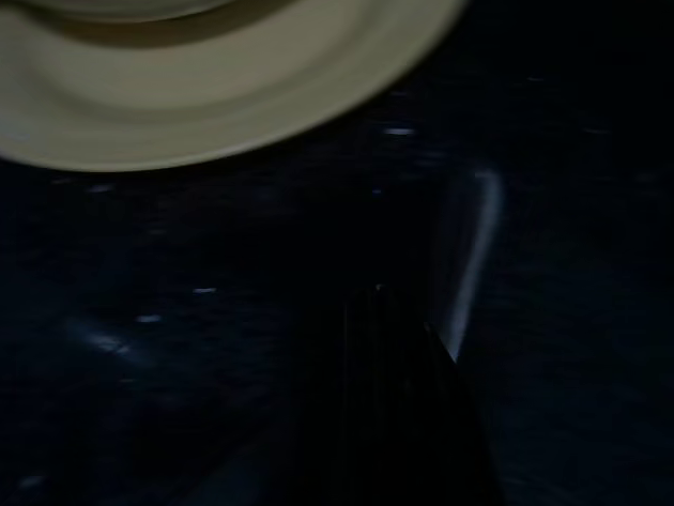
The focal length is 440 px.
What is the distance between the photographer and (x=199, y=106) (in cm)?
16.4

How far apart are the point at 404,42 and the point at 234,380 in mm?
128

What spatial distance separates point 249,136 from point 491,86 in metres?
0.095

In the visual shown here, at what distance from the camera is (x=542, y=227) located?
0.482 ft

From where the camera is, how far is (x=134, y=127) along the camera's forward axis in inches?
6.19

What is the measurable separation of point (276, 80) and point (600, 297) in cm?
13.4

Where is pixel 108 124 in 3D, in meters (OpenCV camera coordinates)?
(-0.084, -0.047, 0.160)

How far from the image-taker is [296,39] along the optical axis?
0.550ft

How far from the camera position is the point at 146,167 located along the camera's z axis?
0.146 metres

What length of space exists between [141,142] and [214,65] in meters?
0.044

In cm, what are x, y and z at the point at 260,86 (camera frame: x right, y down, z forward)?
(-2.9, -6.4, 16.4)

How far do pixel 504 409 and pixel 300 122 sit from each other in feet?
0.371

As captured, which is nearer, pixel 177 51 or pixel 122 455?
pixel 122 455

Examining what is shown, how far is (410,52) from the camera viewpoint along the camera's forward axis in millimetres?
154

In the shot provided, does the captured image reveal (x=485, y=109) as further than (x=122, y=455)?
Yes

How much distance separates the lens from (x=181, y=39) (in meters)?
0.171

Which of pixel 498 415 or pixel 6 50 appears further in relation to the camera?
pixel 6 50

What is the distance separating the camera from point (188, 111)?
16.3 centimetres

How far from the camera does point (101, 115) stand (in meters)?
0.163

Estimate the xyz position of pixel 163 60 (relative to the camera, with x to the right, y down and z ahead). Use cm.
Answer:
(-6.8, -7.6, 17.0)

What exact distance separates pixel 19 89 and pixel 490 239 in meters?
0.178
